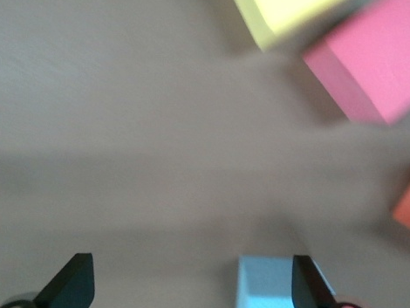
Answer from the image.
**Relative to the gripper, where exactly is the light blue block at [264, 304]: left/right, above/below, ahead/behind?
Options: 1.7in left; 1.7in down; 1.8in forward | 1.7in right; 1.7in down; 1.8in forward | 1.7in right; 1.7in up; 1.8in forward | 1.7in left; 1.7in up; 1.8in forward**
1.7in right; 1.7in down; 1.8in forward

